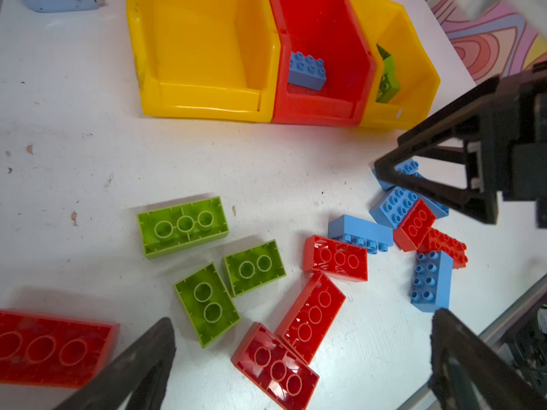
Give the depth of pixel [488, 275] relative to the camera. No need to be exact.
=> 33 cm.
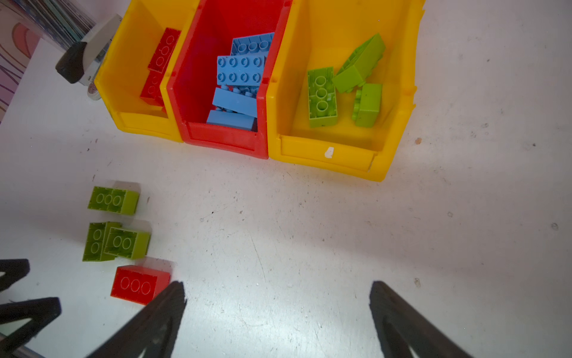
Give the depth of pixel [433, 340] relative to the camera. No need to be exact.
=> 6 cm.
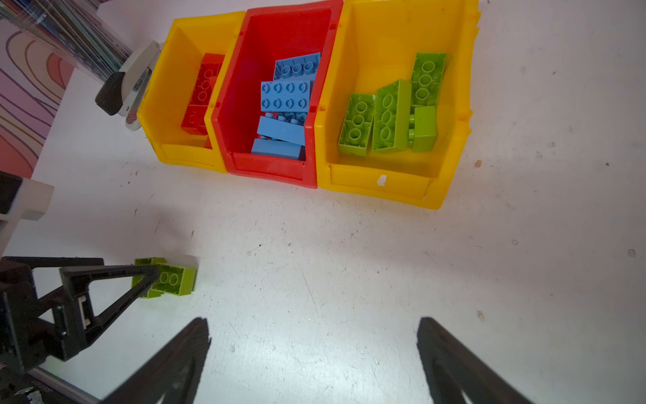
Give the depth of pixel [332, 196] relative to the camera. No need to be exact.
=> 27 cm.
